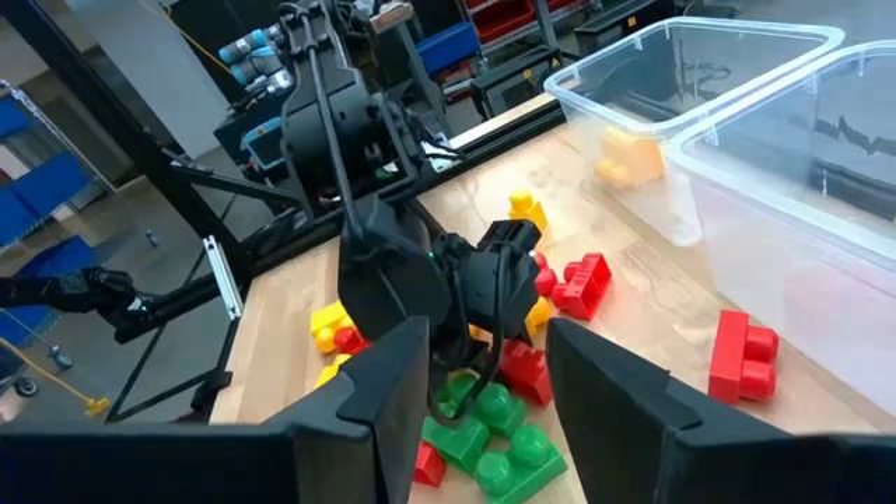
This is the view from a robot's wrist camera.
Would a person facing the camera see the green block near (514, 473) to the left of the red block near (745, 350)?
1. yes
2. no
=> 2
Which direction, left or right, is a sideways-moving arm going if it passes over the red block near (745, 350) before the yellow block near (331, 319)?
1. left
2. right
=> 1
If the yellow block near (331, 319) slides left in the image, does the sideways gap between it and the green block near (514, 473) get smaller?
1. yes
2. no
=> 2
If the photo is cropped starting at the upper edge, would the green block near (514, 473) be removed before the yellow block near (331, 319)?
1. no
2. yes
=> 1
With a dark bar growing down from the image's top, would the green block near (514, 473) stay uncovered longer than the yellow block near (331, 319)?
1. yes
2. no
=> 1
